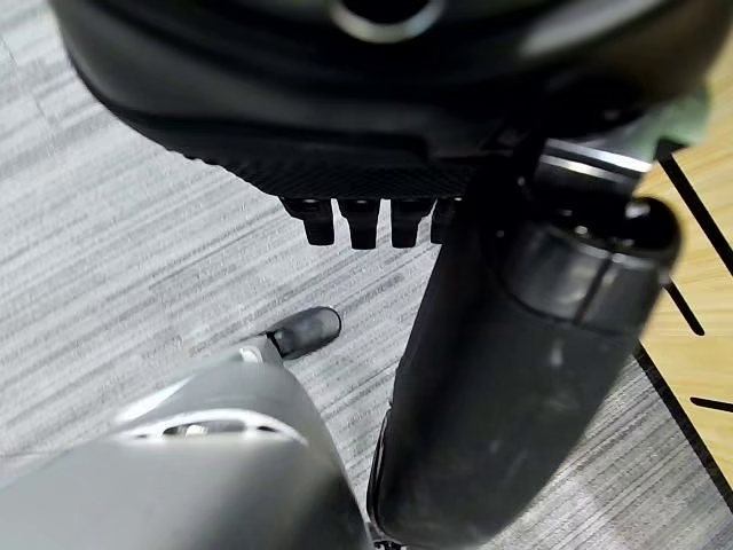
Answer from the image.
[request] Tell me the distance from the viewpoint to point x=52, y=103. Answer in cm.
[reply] 61.1 centimeters
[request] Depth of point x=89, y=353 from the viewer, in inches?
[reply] 22.2 inches
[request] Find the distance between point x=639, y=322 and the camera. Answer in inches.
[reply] 1.9 inches
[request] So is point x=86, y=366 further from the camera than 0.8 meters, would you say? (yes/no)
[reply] No
